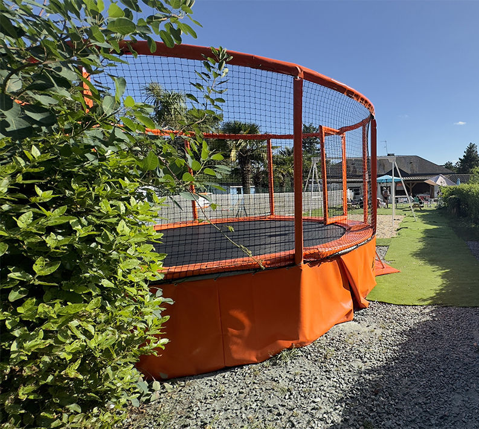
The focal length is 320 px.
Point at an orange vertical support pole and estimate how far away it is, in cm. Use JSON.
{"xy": [298, 166], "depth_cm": 283.3}
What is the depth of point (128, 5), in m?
1.416
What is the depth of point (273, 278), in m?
2.857
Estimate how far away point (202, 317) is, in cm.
271.2
